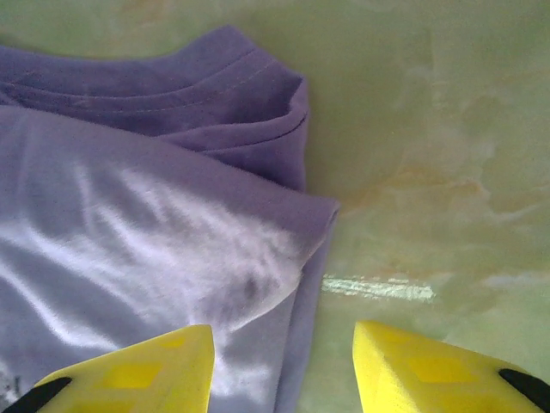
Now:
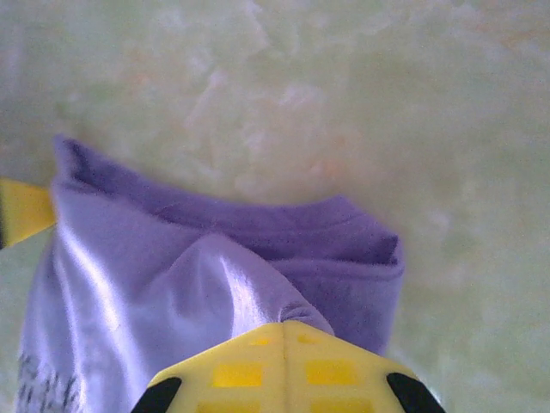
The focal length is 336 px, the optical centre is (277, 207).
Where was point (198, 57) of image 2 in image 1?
out of view
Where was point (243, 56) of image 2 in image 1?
out of view
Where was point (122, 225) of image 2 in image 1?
out of view
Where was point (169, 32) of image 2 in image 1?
out of view
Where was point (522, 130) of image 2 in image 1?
out of view
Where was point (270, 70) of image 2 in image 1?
out of view
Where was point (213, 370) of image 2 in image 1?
on the gripper
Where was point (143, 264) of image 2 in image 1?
out of view
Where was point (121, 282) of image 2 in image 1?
out of view
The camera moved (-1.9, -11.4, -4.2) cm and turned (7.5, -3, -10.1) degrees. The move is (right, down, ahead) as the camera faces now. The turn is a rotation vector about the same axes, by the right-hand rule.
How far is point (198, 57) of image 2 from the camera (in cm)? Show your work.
In image 1: out of view, so can't triangulate
Depth ≈ 16.4 cm
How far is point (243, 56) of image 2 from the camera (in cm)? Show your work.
In image 1: out of view, so can't triangulate
Depth ≈ 15.5 cm
